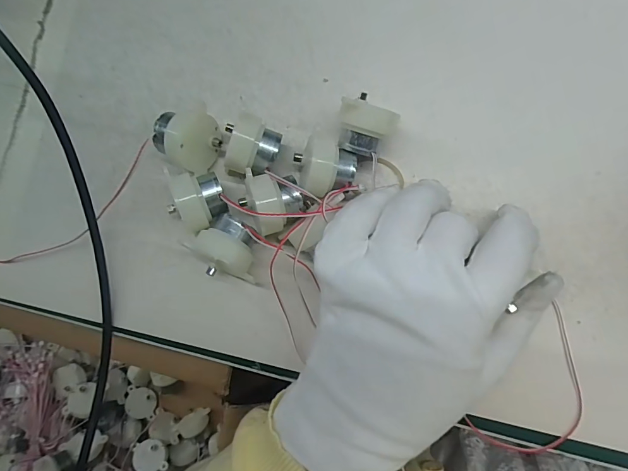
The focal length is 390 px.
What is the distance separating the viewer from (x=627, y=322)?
208 millimetres

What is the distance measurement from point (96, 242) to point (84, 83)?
103mm

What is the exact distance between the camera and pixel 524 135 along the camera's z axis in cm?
22.1

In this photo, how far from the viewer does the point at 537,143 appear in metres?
0.220

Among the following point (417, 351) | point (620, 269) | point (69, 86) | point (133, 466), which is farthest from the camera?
point (133, 466)

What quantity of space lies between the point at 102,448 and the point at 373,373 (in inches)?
14.54

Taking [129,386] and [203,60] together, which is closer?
[203,60]

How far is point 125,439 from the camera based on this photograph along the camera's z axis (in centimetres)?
42.4

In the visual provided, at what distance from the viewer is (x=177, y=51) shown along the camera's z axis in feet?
0.791

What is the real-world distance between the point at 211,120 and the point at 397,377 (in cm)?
16.4

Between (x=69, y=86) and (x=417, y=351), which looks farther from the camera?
(x=69, y=86)

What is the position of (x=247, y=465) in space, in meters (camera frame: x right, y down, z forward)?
(-0.033, 0.114, 0.192)

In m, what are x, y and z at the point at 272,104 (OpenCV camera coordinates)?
(-0.025, -0.079, 0.234)

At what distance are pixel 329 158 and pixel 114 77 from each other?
0.151m

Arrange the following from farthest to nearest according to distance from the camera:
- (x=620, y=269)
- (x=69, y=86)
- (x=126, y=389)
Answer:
(x=126, y=389) → (x=69, y=86) → (x=620, y=269)

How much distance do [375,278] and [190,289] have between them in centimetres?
11.6

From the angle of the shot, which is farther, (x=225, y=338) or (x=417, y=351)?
(x=225, y=338)

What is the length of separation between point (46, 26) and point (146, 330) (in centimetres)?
20.2

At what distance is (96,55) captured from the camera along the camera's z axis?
0.801 feet

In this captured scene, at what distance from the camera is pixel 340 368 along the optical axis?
0.585 feet

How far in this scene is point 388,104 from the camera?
0.230 metres

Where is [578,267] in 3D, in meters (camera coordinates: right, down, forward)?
(0.145, 0.018, 0.214)

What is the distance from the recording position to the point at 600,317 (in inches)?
8.25
